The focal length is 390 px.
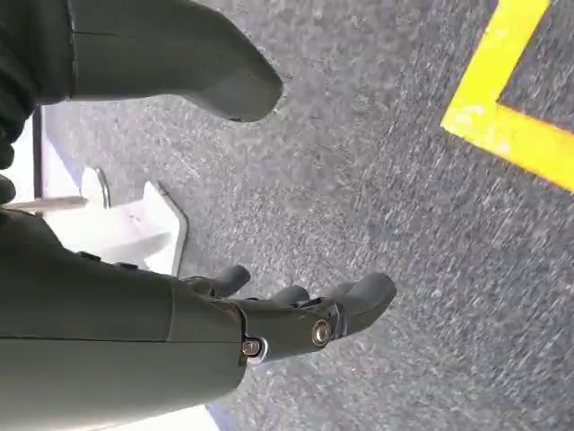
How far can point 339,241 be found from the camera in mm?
774

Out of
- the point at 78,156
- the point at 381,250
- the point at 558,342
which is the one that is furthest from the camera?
the point at 78,156

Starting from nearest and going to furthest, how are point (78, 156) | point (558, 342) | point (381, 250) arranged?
point (558, 342) → point (381, 250) → point (78, 156)

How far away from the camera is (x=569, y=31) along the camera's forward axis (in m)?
0.46

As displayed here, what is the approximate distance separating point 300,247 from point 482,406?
445 millimetres

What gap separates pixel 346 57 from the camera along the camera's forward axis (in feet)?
2.32

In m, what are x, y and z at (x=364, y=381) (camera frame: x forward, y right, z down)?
(0.766, 0.154, 0.329)

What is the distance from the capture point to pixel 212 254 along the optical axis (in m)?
1.16

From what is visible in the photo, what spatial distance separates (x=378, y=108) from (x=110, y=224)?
0.96 meters

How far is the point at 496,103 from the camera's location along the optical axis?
0.53 meters

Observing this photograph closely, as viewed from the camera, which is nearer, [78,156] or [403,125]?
[403,125]

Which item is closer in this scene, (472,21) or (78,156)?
(472,21)

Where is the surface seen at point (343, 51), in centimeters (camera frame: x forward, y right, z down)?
(71.2, 10.3, -30.1)

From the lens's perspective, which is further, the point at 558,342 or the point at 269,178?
the point at 269,178

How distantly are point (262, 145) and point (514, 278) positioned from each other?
0.59 meters

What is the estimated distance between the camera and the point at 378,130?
676mm

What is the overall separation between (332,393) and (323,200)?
1.384ft

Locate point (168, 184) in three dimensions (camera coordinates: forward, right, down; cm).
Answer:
(132.3, -40.5, -10.5)

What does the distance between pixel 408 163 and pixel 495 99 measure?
158 mm

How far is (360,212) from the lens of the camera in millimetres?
727

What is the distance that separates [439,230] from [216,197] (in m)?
0.66

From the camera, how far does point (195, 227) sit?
121.4 cm

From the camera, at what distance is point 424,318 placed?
650mm
